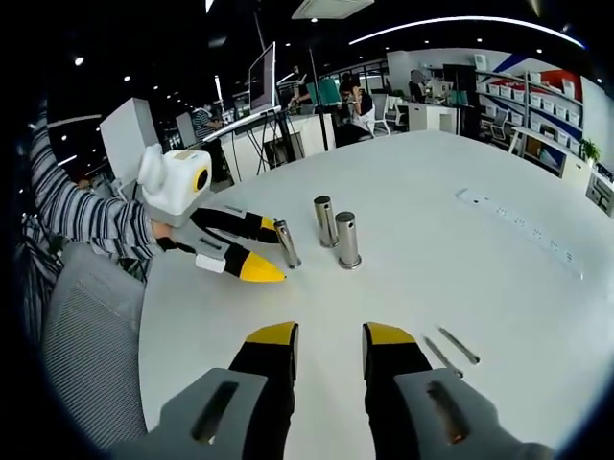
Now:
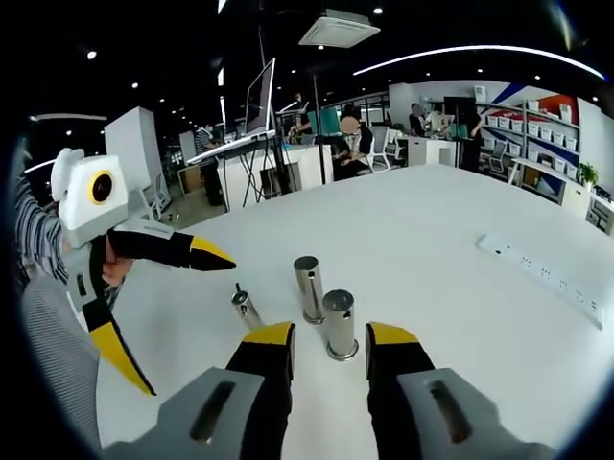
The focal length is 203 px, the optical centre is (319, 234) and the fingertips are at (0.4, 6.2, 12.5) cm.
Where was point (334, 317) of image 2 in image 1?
[343, 229]
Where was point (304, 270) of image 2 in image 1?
[321, 204]
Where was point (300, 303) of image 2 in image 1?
[318, 234]
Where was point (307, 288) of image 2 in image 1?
[323, 221]
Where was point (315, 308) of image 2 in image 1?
[329, 236]
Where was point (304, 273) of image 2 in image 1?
[321, 206]
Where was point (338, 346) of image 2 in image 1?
[346, 258]
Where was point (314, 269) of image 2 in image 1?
[327, 203]
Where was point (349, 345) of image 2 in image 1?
[354, 256]
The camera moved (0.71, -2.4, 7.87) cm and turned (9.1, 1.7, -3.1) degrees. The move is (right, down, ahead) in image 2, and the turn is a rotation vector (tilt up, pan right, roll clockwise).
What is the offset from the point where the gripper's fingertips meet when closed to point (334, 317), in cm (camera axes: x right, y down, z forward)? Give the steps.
In image 1: (343, 229)
Lens distortion: too large to triangulate
Estimated depth ≈ 11.5 cm
Right of the camera ≈ 0.9 cm
Down from the camera ≈ 5.0 cm
From the fingertips = (right, down, depth) - fingertips = (0.9, 5.0, 11.5) - (0.4, 6.2, 12.5) = (0.5, -1.2, -1.0) cm
Between the fingers? maybe
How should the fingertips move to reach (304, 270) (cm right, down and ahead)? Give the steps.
In image 1: (321, 204)
Lens distortion: small
Corrected for the turn = (321, 204) rotated by (-9.1, -1.7, 3.1) degrees = (316, 236)
Disparity in y = 236 - 270 = -34 px
Pixels from centre = 236 - 234 = 2 px
Depth = (focal length * move down - pixels from centre * move ahead) / disparity = (203 * (-2.4) - 2 * 7.87) / (-34) = (-487.2 - 15.74) / (-34) = -502.94 / (-34) = 14.8 cm
Right of the camera = (x - centre x) * depth / focal length = (304 - 319) * 14.8 / 203 = -1.1 cm
Down from the camera = (y - centre y) * depth / focal length = (270 - 234) * 14.8 / 203 = 2.6 cm
From the fingertips = (right, down, depth) - fingertips = (-1.1, 2.6, 14.8) - (0.4, 6.2, 12.5) = (-1.5, -3.6, 2.3) cm
Between the fingers? no
